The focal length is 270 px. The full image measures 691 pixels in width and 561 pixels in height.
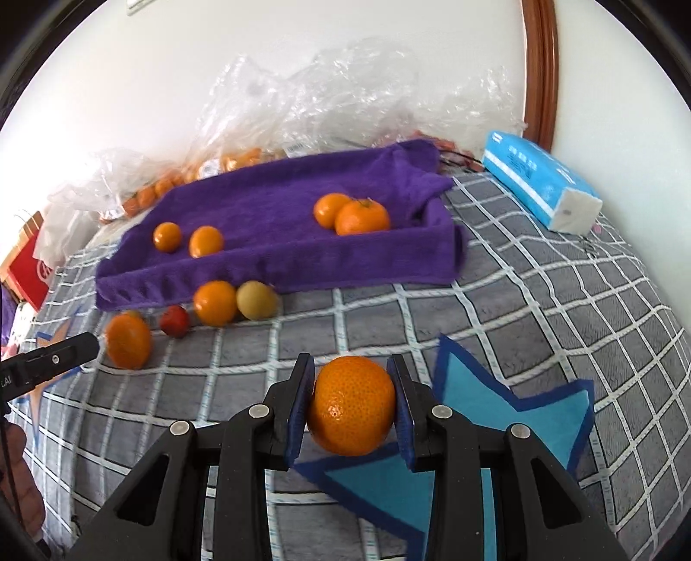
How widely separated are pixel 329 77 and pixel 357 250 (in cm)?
28.2

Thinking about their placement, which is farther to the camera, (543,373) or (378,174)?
(378,174)

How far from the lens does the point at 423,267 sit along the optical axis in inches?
6.93

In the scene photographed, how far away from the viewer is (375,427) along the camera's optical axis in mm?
84

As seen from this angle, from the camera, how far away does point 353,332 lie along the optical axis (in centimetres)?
16.0

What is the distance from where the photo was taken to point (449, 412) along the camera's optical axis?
75 mm

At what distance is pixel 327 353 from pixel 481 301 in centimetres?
10.6

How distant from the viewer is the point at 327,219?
223 mm

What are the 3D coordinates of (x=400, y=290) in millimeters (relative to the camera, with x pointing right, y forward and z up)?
(33, 179, 2)

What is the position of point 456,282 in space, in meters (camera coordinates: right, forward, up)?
(0.076, 0.182, 0.008)

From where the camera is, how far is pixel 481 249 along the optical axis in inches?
7.55

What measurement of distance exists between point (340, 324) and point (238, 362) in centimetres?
6.9

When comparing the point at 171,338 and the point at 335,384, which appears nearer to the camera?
the point at 335,384

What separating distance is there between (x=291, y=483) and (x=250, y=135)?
0.463m

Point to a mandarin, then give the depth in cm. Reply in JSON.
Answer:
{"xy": [352, 406], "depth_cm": 8.5}

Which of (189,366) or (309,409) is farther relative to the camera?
(189,366)

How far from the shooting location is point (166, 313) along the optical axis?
0.526ft

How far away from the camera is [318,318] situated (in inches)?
6.76
